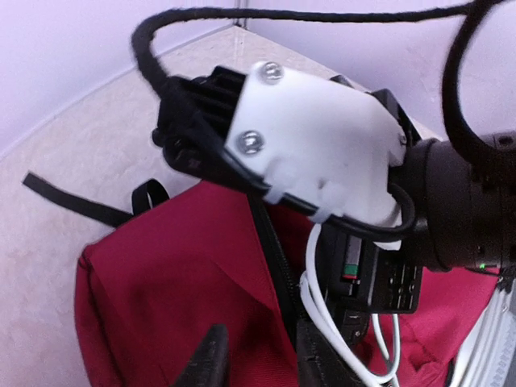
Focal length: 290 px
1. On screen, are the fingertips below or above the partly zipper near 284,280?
Below.
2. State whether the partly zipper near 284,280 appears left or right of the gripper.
Right.
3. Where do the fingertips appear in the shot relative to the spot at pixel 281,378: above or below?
Above.
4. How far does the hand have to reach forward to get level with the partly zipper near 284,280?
~4 centimeters.
